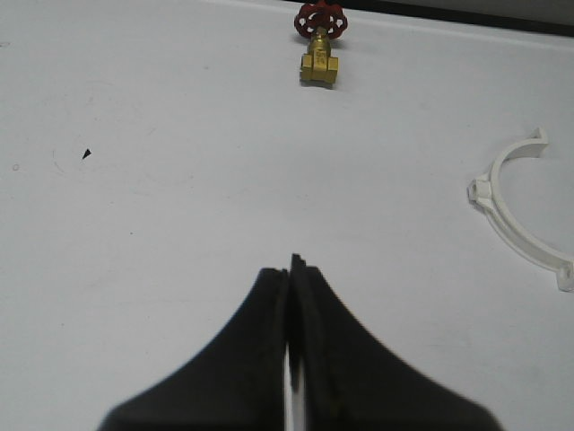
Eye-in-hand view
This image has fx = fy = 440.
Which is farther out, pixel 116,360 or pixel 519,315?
pixel 519,315

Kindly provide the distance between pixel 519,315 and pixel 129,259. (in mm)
290mm

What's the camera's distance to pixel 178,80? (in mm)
412mm

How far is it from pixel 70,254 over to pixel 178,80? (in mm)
186mm

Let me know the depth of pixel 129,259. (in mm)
318mm

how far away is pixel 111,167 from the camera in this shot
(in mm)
355mm

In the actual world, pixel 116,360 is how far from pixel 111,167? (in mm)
150mm

